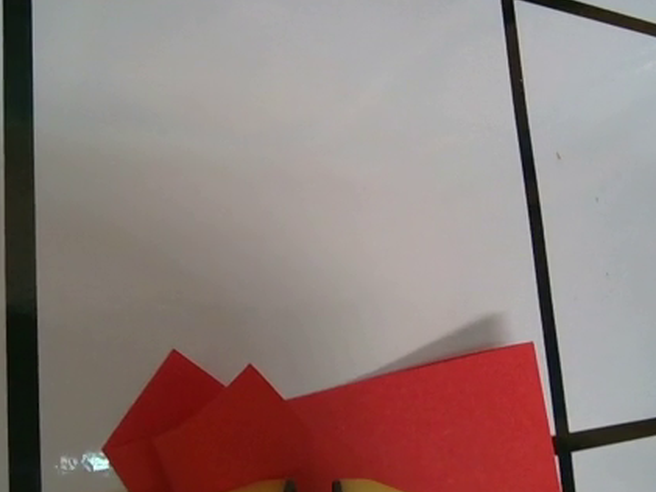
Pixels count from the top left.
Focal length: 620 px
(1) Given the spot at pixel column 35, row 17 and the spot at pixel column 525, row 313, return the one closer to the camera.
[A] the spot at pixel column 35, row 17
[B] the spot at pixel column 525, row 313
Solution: A
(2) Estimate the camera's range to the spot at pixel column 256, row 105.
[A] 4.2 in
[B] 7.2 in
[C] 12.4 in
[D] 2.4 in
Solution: A
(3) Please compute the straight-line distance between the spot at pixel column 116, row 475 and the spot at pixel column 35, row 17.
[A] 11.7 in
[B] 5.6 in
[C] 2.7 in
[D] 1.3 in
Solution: C
